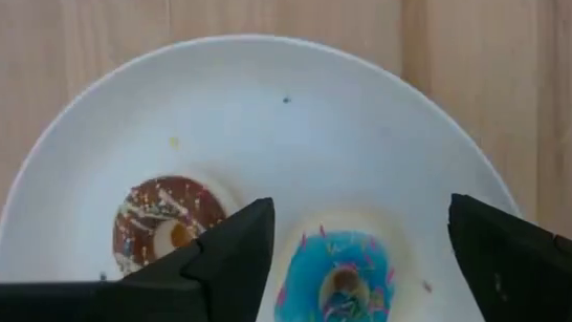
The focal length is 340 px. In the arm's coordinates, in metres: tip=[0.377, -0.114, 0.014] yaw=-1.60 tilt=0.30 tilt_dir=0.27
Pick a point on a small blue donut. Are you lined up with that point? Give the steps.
Small blue donut: pixel (341, 280)
Where the gripper would land: (358, 193)
Error right in the image ≈ -0.005 m
Error up in the image ≈ -0.024 m
Image right, in the arm's axes = (cos(yaw), sin(yaw)) = (cos(-1.60), sin(-1.60)) = (-0.029, -1.000)
Image up, in the arm's axes = (-sin(yaw), cos(yaw)) = (1.000, -0.029)
Move = error right × image right + error up × image up = -0.005 × (-0.029, -1.000) + (-0.024) × (1.000, -0.029) = (-0.024, 0.006) m
New position = tip + move = (0.377, -0.114) + (-0.024, 0.006) = (0.353, -0.108) m
Distance to move = √((-0.024)² + 0.006²) = 0.025 m
Lined up (within 0.02 m)? 0.025 ≥ 0.02, so no
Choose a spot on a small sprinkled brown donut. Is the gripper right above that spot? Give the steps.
Small sprinkled brown donut: pixel (169, 219)
Where the gripper would land: (358, 193)
Error right in the image ≈ -0.066 m
Error up in the image ≈ -0.008 m
Image right, in the arm's axes = (cos(yaw), sin(yaw)) = (cos(-1.60), sin(-1.60)) = (-0.029, -1.000)
Image up, in the arm's axes = (-sin(yaw), cos(yaw)) = (1.000, -0.029)
Move = error right × image right + error up × image up = -0.066 × (-0.029, -1.000) + (-0.008) × (1.000, -0.029) = (-0.006, 0.066) m
New position = tip + move = (0.377, -0.114) + (-0.006, 0.066) = (0.371, -0.048) m
Distance to move = √((-0.006)² + 0.066²) = 0.066 m
Lined up (within 0.02 m)? 0.066 ≥ 0.02, so no
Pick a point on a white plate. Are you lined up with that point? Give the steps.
White plate: pixel (305, 101)
Where the gripper would land: (358, 193)
Error right in the image ≈ -0.020 m
Error up in the image ≈ 0.033 m
Image right, in the arm's axes = (cos(yaw), sin(yaw)) = (cos(-1.60), sin(-1.60)) = (-0.029, -1.000)
Image up, in the arm's axes = (-sin(yaw), cos(yaw)) = (1.000, -0.029)
Move = error right × image right + error up × image up = -0.020 × (-0.029, -1.000) + 0.033 × (1.000, -0.029) = (0.034, 0.019) m
New position = tip + move = (0.377, -0.114) + (0.034, 0.019) = (0.411, -0.095) m
Distance to move = √(0.034² + 0.019²) = 0.039 m
Lined up (within 0.02 m)? 0.039 ≥ 0.02, so no
